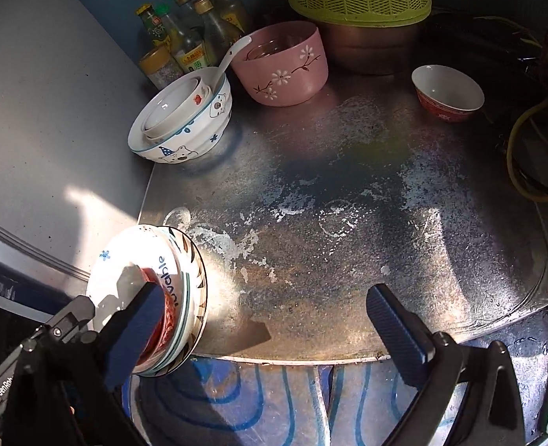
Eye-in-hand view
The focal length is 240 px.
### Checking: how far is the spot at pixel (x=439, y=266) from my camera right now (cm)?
It's roughly 19.5 centimetres from the lens.

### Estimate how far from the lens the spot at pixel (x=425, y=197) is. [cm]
About 22.8 centimetres.

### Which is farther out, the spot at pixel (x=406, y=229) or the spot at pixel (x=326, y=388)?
The spot at pixel (x=406, y=229), I'd say.

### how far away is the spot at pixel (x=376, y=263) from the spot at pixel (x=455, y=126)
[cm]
Straight line: 23.0 centimetres.

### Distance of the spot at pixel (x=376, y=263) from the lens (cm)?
It's roughly 22.1 centimetres from the lens.

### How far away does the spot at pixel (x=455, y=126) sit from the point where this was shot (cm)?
I'd estimate 24.5 centimetres.

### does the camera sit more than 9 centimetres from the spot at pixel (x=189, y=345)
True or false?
True.

